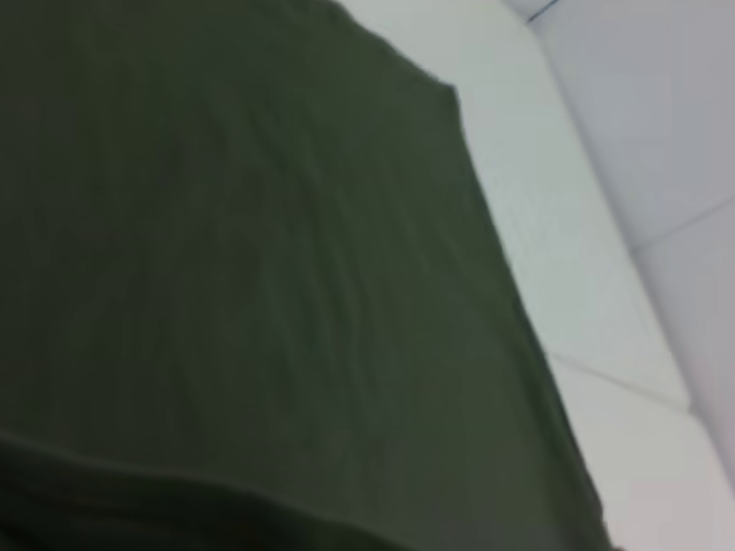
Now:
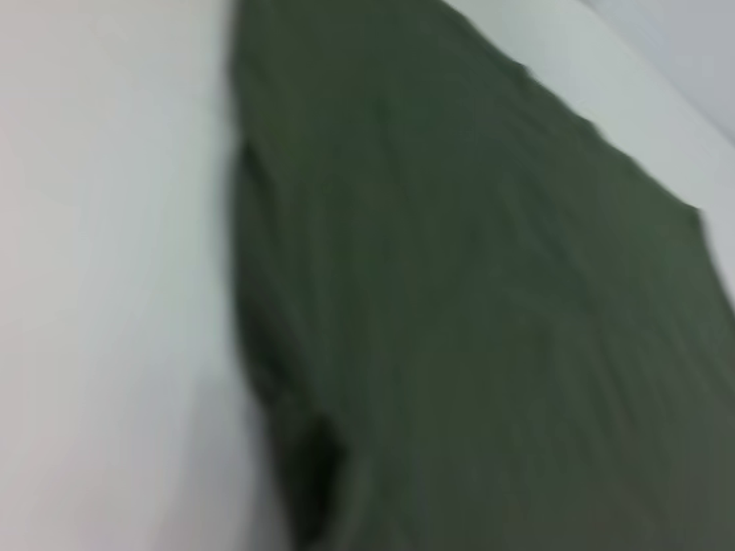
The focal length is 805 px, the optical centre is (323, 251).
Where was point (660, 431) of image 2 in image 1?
[379, 330]
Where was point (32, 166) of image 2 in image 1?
out of view
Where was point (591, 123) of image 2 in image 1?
[339, 3]
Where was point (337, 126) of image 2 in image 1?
out of view
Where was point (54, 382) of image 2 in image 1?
out of view
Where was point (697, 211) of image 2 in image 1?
[453, 89]
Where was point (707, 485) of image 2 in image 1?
[426, 376]
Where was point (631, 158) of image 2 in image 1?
[384, 39]
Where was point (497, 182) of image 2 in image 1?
[212, 84]
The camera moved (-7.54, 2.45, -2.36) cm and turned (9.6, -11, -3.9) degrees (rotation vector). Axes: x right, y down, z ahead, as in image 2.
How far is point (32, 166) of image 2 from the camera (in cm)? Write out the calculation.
Match in image 1: out of view, so can't triangulate
Depth by eye ≈ 25.5 cm
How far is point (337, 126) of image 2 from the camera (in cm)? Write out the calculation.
Match in image 1: out of view, so can't triangulate
Depth by eye ≈ 39.6 cm
